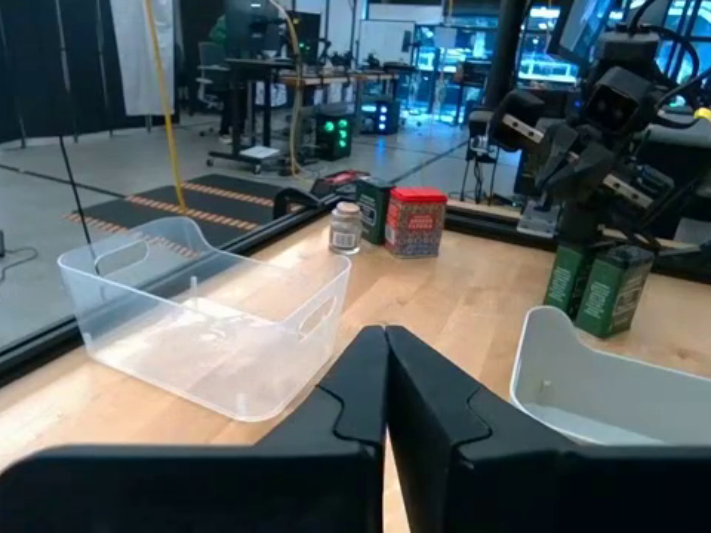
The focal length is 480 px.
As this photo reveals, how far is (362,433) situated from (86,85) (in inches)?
223.69

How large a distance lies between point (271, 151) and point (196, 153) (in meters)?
0.806

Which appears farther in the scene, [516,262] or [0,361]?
[516,262]

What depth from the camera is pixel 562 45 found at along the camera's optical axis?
0.887 metres

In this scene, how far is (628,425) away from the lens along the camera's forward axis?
0.341 meters

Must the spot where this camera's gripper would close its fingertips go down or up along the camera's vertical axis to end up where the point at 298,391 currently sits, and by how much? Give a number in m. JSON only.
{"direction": "down", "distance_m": 0.072}

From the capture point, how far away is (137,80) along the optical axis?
511.6 cm

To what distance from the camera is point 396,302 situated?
0.500 metres

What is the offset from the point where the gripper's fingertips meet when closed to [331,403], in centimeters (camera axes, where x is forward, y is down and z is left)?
(-4.1, -0.1, 0.9)

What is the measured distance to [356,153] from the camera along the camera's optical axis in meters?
4.639

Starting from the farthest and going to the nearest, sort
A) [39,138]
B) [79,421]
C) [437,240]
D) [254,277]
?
1. [39,138]
2. [437,240]
3. [254,277]
4. [79,421]

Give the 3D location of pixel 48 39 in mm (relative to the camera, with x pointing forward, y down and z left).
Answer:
(4288, -2098, 2836)

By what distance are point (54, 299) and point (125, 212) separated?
46.59 inches

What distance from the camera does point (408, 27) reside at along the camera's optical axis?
4507 mm

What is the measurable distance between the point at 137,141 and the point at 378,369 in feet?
18.785

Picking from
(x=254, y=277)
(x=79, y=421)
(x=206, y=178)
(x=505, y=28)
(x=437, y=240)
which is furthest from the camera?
(x=206, y=178)

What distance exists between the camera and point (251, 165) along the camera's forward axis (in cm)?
453.2

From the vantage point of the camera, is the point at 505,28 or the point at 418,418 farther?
the point at 505,28

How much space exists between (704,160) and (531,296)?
22.02 inches

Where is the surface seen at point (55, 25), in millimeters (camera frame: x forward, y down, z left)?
(4316, -2233, 2784)

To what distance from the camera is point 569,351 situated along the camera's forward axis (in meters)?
0.342

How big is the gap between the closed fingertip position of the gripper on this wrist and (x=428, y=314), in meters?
0.383

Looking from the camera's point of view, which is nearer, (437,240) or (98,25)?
(437,240)

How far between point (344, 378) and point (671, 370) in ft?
1.068

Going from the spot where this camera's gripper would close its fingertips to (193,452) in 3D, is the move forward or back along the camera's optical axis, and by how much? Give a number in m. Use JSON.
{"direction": "back", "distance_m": 0.075}

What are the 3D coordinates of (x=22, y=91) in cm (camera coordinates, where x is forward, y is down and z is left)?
(420.3, -159.2, 301.7)

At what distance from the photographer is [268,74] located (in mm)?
4258
